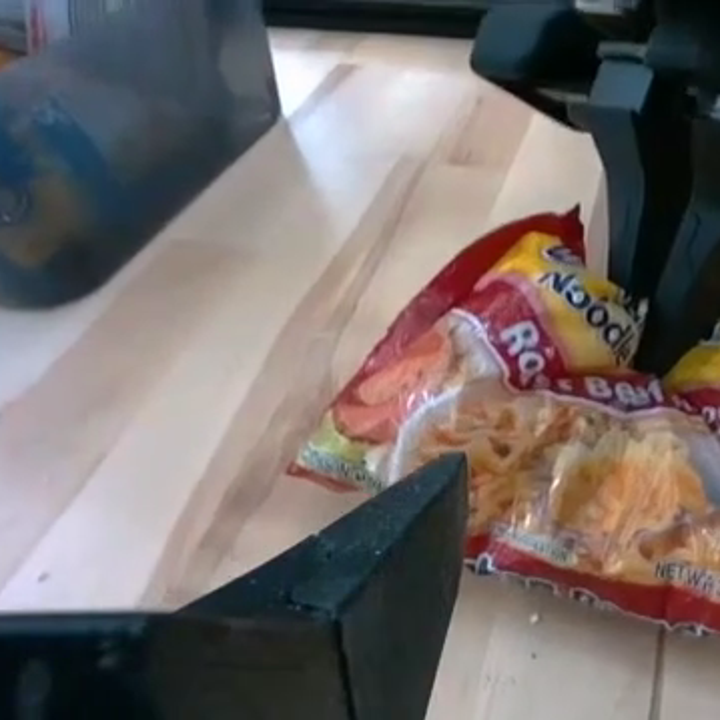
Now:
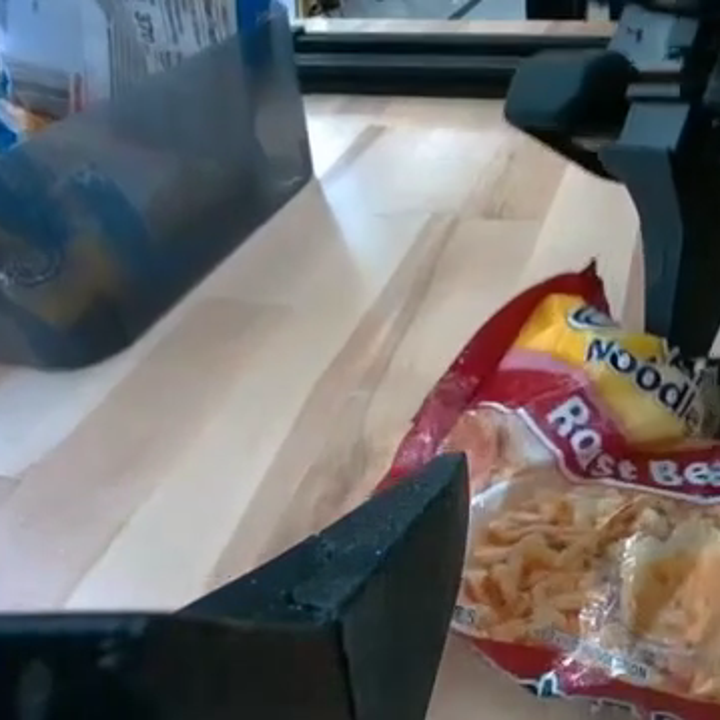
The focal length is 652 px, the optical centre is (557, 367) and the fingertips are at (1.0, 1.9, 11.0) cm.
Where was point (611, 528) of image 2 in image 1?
[548, 435]
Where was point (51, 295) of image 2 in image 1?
[20, 236]
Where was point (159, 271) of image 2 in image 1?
[127, 213]
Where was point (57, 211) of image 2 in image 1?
[21, 151]
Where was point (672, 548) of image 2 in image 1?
[598, 454]
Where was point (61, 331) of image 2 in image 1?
[32, 272]
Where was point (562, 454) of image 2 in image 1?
[509, 369]
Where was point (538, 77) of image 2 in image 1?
[501, 29]
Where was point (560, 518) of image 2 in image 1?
[504, 424]
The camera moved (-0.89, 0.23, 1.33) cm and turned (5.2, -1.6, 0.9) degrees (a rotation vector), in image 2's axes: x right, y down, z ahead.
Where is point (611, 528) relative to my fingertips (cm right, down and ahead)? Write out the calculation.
In image 1: (548, 435)
Lens distortion: small
Corrected for the turn = (548, 435) rotated by (-5.2, 1.6, -0.9) degrees = (568, 496)
Shift in x = 568 − 611 = -43 px
Pixels from centre = 568 − 557 = 11 px
Depth = (focal length × move right − pixels from centre × move ahead) / shift = (652 × (-0.89) − 11 × 1.33) / (-43) = (-580.28 − 14.63) / (-43) = -594.91 / (-43) = 13.8 cm
Right of the camera = (x − centre x) × depth / focal length = (611 − 557) × 13.8 / 652 = 1.1 cm
Down from the camera = (y − centre y) × depth / focal length = (528 − 367) × 13.8 / 652 = 3.4 cm
Offset = (right, down, depth) − fingertips = (1.1, 3.4, 13.8) − (1.0, 1.9, 11.0) = (0.1, 1.5, 2.8) cm
Between the fingers? no
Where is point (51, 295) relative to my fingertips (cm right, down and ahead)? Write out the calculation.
In image 1: (20, 236)
Lens distortion: small, but the point shifts too little to triangulate reliably
Depth ≈ 22.3 cm
Right of the camera ≈ -17.6 cm
Down from the camera ≈ -2.5 cm
Offset = (right, down, depth) − fingertips = (-17.6, -2.5, 22.3) − (1.0, 1.9, 11.0) = (-18.6, -4.4, 11.3) cm
Between the fingers? no
